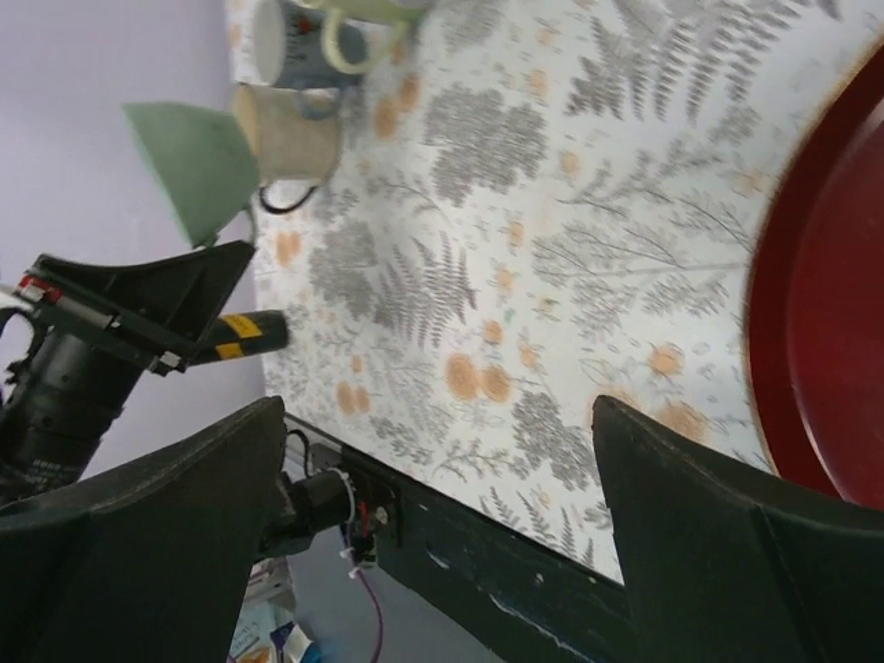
Distance from the jaw tips to the red tray seen at (818, 275) along the approach axis? No need to be exact.

Around 9 cm forward.

Which sits nearest the claw tips: the mug seen at (286, 31) or the handle seen at (336, 21)?

The closer one is the handle.

Q: lateral offset of the red tray seen at (818, 275) from the end effector's fingertips. No need to be exact.

It's 17 cm right.

